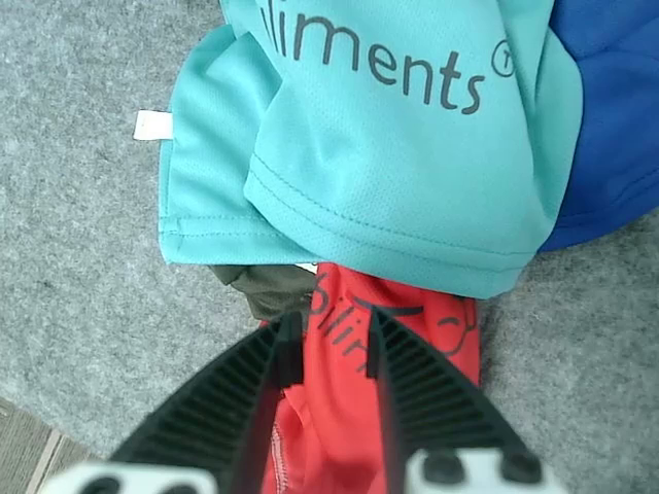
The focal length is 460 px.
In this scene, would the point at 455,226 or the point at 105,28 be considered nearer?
the point at 455,226

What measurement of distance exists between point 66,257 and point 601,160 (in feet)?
0.870

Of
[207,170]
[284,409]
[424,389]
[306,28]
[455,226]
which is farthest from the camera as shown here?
[284,409]

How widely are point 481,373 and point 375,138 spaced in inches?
5.64

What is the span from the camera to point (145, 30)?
0.238 m

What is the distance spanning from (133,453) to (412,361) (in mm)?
60

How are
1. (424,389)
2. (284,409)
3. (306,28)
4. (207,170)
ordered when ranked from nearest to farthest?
(424,389), (306,28), (207,170), (284,409)

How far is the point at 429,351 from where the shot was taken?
0.109 metres

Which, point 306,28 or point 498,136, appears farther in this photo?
point 498,136

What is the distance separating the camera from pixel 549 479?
0.239 ft

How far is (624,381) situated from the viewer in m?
0.218

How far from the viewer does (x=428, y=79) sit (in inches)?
5.83

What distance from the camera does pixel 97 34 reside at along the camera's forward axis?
0.794ft

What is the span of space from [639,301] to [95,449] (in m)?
0.292

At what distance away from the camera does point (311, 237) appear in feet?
0.496

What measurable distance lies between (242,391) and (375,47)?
104mm

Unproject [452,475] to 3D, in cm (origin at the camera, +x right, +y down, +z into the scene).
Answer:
(1.9, 3.5, 7.2)

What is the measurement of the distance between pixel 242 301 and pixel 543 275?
0.492 feet

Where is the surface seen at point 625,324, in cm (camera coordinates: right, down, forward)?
(13.7, 3.5, 21.5)

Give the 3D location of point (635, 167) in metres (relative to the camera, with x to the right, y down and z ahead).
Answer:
(0.126, -0.033, 0.191)

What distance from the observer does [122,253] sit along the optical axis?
0.253 m

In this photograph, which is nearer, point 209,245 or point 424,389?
point 424,389

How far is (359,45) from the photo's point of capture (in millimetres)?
136
